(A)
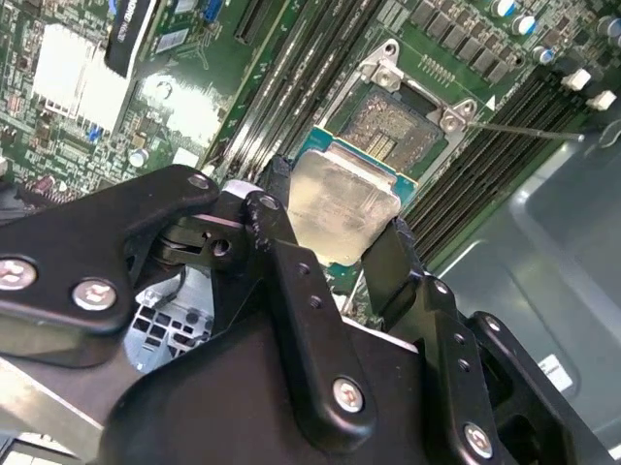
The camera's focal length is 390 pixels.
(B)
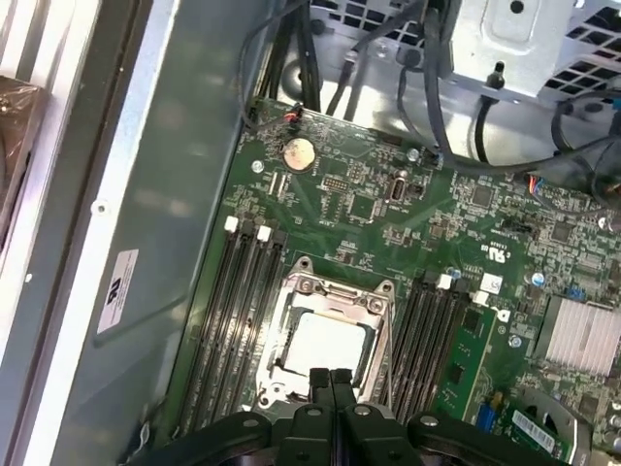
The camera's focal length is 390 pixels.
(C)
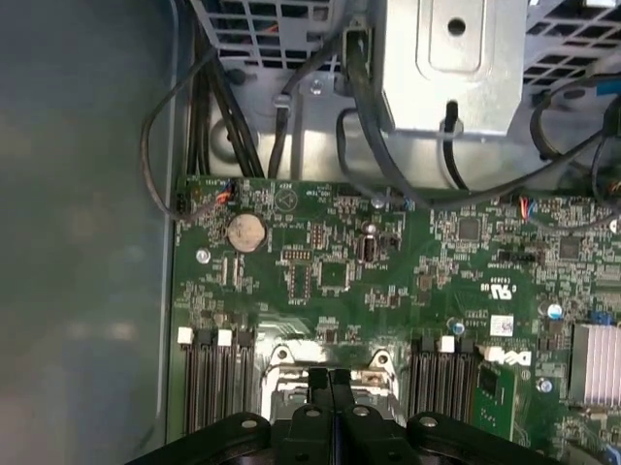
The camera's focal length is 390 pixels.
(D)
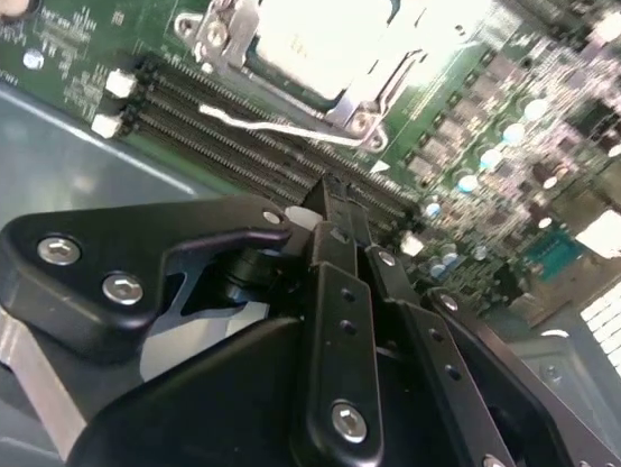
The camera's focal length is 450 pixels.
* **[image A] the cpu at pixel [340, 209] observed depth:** 0.144 m
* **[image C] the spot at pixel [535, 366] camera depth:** 0.215 m
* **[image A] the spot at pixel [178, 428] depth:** 0.052 m
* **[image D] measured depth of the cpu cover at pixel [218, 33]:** 0.174 m
